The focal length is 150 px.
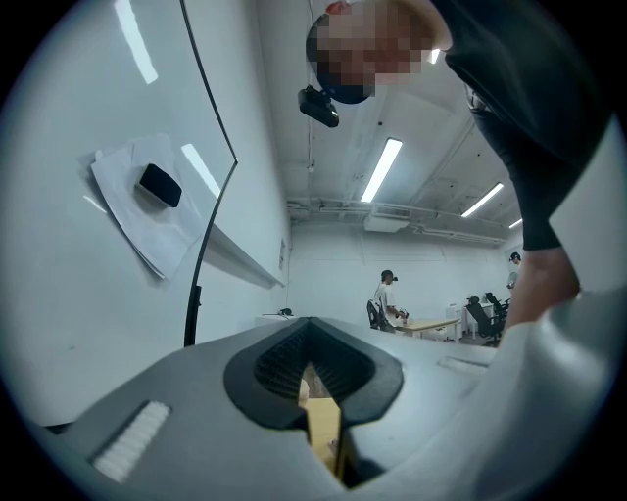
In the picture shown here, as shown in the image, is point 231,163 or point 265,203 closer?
point 231,163

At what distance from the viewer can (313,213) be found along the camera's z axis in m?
3.686

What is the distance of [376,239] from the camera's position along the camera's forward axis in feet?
12.101

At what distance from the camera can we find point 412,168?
240.8 cm

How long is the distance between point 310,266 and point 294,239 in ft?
2.598

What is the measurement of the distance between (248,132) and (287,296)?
9.496ft

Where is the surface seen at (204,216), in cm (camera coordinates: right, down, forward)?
(-36.6, -11.1, 42.2)

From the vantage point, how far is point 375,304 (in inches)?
91.70

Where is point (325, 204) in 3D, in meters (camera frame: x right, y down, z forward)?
(0.254, -0.966, 3.018)

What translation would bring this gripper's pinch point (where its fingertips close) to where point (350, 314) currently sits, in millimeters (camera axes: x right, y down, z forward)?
(782, 1352, 2880)

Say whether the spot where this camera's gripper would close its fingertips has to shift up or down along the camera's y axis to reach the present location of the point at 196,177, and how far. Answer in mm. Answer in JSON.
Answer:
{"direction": "up", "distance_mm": 277}

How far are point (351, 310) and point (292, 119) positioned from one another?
11.586 feet

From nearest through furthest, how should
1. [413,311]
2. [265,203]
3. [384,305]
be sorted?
[265,203] < [384,305] < [413,311]

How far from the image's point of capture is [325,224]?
12.401ft

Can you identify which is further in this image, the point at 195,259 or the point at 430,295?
the point at 430,295

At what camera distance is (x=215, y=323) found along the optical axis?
88.3 centimetres

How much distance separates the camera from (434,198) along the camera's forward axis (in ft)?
10.237

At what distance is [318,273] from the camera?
10.832 ft

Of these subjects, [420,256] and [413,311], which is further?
[420,256]

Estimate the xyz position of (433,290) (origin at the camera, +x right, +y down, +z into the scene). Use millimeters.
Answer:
(3185, 1077, 3225)

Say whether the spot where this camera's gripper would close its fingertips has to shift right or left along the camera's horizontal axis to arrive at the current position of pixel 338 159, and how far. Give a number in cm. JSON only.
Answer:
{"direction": "right", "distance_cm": 41.9}

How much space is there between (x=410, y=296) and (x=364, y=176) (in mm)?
2999

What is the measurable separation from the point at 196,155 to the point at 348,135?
229.6 centimetres

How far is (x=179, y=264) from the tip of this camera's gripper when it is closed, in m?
0.434

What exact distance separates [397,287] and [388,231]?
1452 millimetres

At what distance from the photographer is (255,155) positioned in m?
1.165

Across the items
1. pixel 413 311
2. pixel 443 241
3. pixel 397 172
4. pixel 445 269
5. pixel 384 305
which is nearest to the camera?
pixel 384 305
